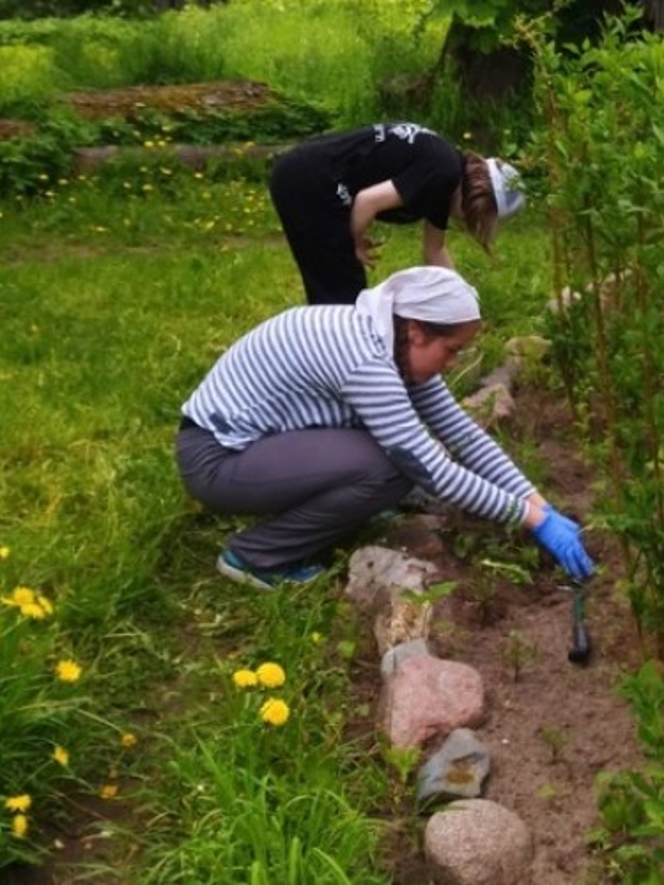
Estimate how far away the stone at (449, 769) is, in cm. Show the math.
Endpoints: (419, 768), (491, 767)
Physical span: about 12.9 cm
Apparent span = sqrt((491 - 419)^2 + (768 - 767)^2) = 72 px
Focal length: about 1450 px
Depth = focal length * physical span / apparent span = 1450 * 12.9 / 72 = 259.8 cm
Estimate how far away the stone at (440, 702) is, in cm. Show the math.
Endpoints: (381, 702), (486, 702)
Physical span: about 20.3 cm
Apparent span = 486 - 381 = 105 px
Depth = focal length * physical span / apparent span = 1450 * 20.3 / 105 = 280.3 cm
